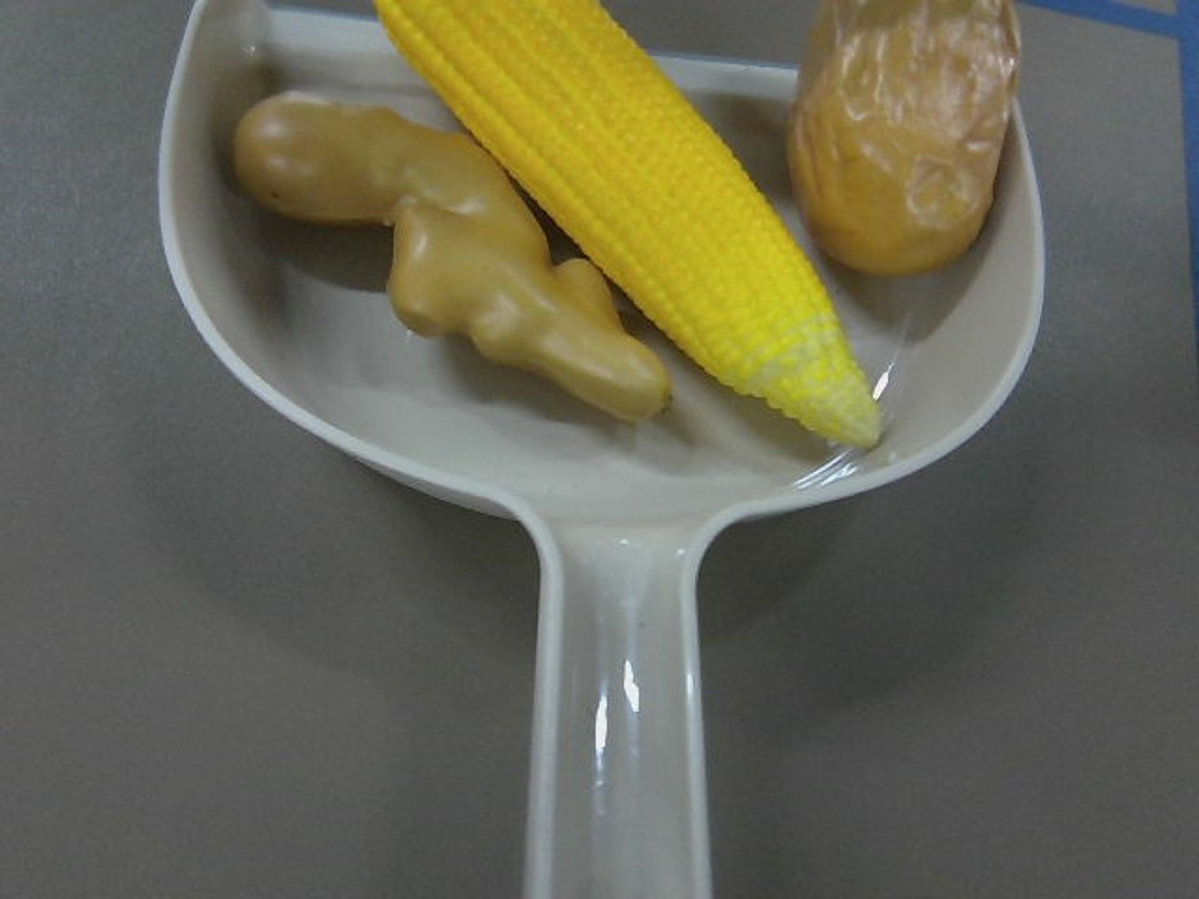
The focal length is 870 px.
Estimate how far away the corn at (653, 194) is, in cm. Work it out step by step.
True size ≈ 4.5 cm
Edges: (589, 255), (716, 136)
Size in the image = √((716 - 589)² + (255 - 136)²) = 174 px
Depth = focal length · true size / size in the image = 870 · 4.5 / 174 = 22.5 cm
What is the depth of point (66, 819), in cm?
20.7
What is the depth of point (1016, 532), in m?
0.252
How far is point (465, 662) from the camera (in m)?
0.226
